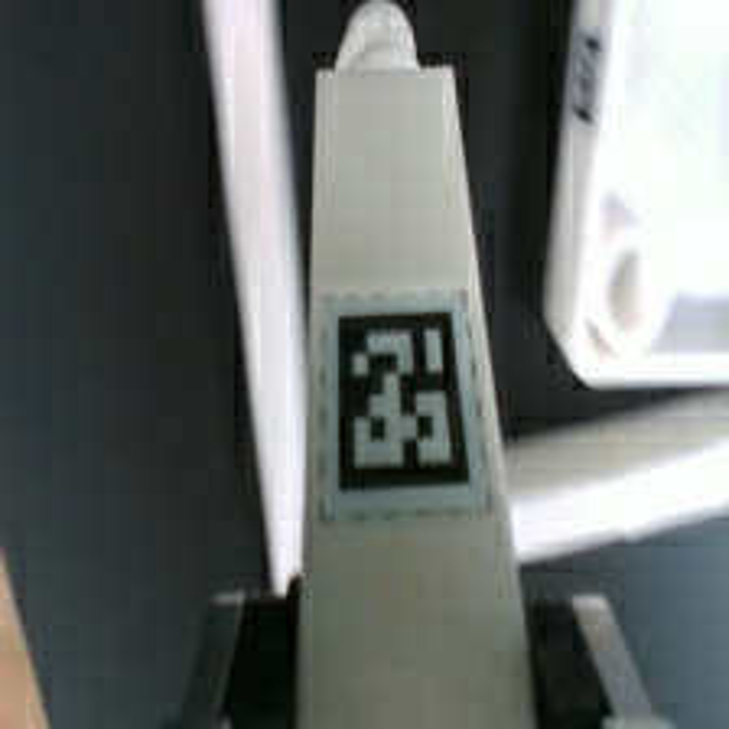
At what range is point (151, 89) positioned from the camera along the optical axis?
8.99 inches

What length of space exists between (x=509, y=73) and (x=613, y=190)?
0.197ft

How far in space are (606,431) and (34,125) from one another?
0.288m

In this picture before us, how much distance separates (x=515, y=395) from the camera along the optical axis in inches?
10.49

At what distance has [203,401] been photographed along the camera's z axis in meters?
0.260

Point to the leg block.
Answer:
(405, 294)

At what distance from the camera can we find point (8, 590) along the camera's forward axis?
27.7 cm

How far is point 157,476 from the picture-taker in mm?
267

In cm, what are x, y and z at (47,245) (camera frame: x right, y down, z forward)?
(-15.0, -3.0, 24.0)

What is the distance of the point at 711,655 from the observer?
1.012 ft

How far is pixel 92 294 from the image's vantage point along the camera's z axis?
0.246m

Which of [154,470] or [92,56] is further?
[154,470]

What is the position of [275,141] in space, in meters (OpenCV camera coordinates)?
(-0.038, -0.049, 0.208)

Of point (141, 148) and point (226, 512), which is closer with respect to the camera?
point (141, 148)

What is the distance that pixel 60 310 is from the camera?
0.247 meters

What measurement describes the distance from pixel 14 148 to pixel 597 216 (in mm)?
261

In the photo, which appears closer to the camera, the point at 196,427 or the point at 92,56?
the point at 92,56

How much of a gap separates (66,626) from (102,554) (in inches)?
1.38
